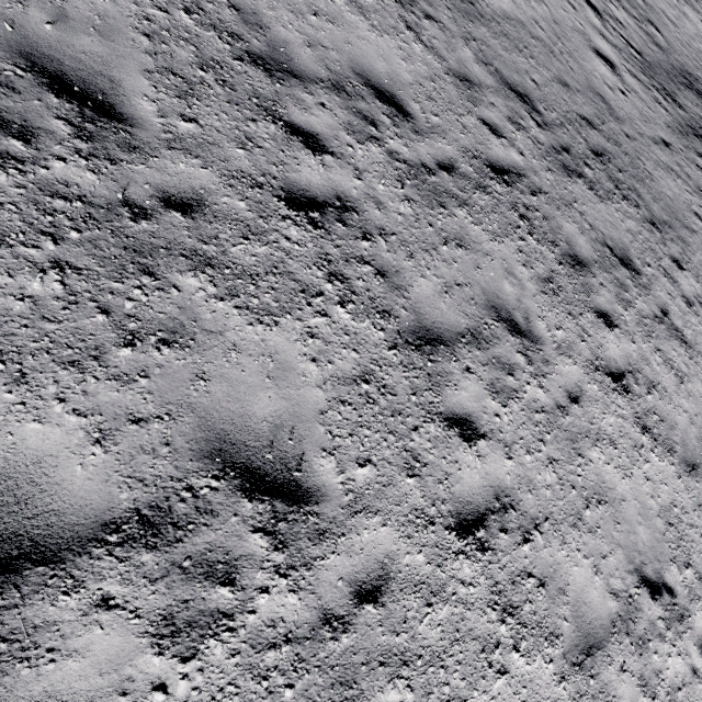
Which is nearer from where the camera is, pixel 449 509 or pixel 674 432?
pixel 449 509

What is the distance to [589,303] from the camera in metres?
6.24

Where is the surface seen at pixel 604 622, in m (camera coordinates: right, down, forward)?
(3.18, 3.40, 4.40)

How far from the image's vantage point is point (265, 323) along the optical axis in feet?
11.5

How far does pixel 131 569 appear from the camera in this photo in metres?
2.52

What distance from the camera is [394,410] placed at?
3.86 meters

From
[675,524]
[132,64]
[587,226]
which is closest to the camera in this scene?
[132,64]

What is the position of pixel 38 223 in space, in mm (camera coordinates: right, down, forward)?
(-2579, -1056, 2900)

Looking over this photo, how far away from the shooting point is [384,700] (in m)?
3.03

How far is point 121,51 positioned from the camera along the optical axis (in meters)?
3.74

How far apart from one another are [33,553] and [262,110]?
192 inches

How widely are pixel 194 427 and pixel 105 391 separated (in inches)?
28.2

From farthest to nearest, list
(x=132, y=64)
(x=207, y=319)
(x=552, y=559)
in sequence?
(x=552, y=559)
(x=132, y=64)
(x=207, y=319)

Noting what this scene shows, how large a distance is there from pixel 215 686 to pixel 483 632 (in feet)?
8.57

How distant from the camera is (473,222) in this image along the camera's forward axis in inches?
216

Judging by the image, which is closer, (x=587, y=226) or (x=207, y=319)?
(x=207, y=319)

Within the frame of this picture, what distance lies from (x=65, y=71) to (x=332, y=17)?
13.8 feet

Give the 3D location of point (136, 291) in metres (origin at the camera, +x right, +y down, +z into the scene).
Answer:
(-1.87, -0.52, 3.06)

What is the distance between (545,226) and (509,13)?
6.79 meters

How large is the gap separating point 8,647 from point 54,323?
2.13 meters

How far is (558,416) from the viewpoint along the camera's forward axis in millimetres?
5051

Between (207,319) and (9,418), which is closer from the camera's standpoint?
(9,418)

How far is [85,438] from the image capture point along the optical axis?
2.60 m
